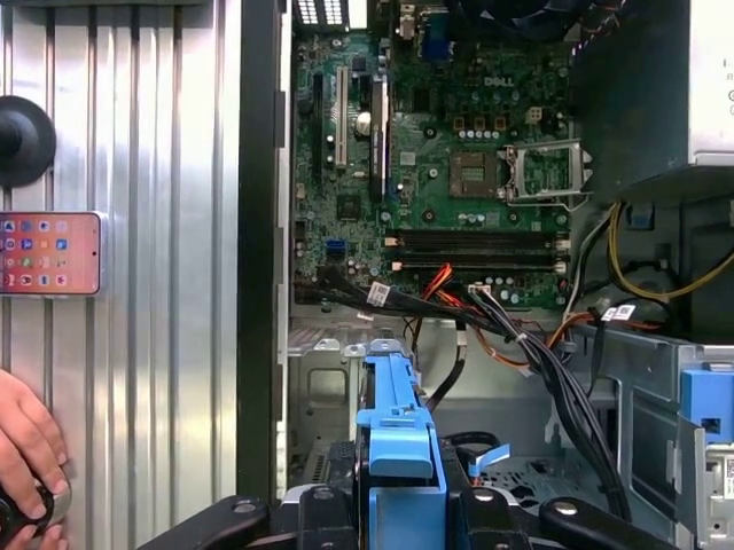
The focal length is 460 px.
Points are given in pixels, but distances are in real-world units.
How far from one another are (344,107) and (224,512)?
1.167 feet

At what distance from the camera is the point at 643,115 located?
307 mm

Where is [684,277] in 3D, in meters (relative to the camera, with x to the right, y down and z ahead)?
(0.288, -0.002, 0.406)

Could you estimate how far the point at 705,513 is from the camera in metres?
0.249

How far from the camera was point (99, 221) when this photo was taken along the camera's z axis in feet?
1.347

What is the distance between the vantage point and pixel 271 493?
0.250m

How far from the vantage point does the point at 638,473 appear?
297 millimetres

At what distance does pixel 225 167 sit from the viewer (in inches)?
16.59

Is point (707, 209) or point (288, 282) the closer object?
point (288, 282)

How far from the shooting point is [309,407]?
41.7cm

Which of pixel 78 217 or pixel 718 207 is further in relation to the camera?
pixel 78 217

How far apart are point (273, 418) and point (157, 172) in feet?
0.922

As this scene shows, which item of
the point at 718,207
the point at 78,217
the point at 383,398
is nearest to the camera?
the point at 383,398

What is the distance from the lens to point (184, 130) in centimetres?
42.0

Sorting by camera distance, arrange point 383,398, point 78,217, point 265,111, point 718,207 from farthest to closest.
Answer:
point 78,217, point 718,207, point 265,111, point 383,398

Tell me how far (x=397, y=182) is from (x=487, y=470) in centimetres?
27.2

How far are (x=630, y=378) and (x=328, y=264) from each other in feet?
0.811

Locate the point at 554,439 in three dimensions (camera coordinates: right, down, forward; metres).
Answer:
(0.152, 0.128, 0.363)

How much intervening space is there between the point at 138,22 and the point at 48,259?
0.236 meters

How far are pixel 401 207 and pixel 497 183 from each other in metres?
0.087

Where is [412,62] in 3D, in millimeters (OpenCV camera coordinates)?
(42, -194, 403)

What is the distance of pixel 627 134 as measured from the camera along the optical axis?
12.80 inches

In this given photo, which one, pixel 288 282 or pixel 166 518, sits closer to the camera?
pixel 288 282
